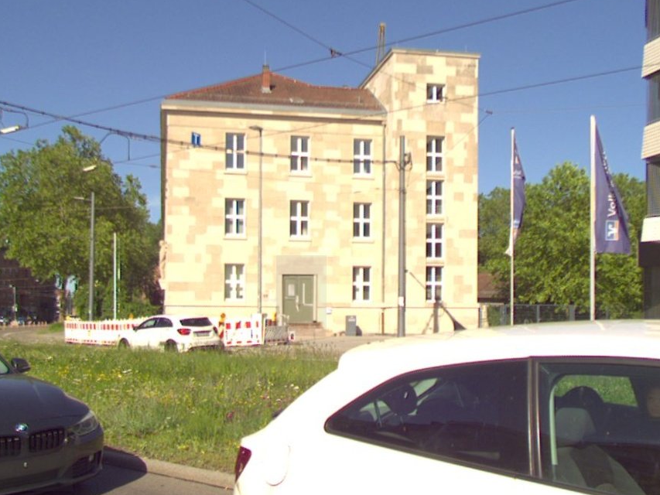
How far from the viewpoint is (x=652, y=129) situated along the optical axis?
3573 cm

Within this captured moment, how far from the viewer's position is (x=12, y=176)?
64397 millimetres

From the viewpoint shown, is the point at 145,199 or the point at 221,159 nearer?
the point at 221,159

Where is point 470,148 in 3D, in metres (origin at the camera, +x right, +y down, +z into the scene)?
(7.74, -5.32, 43.94)

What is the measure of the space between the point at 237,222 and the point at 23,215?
98.5 feet

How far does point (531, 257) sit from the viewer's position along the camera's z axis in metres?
69.9

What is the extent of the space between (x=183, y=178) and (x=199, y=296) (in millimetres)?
6297

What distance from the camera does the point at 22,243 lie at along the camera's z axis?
59.1 meters

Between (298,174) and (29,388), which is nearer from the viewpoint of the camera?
(29,388)

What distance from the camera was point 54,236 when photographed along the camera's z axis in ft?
199

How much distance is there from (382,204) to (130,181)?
109ft

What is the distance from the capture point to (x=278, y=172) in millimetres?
42951

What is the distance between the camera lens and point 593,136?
77.9 feet

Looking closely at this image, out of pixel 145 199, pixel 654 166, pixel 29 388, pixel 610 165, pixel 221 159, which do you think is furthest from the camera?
pixel 145 199

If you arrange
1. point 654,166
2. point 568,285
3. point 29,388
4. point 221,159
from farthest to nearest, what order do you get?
point 568,285
point 221,159
point 654,166
point 29,388

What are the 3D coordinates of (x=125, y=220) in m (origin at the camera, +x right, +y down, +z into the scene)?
(-18.82, -2.40, 70.42)

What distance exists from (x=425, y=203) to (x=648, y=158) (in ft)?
38.6

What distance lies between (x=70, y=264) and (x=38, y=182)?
25.7 feet

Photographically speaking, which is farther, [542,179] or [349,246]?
[542,179]

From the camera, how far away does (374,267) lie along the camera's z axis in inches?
1717

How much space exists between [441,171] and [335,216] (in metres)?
6.36

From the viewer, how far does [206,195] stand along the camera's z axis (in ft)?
138

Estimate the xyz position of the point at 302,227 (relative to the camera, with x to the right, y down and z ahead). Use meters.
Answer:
(-1.63, -1.11, 44.83)
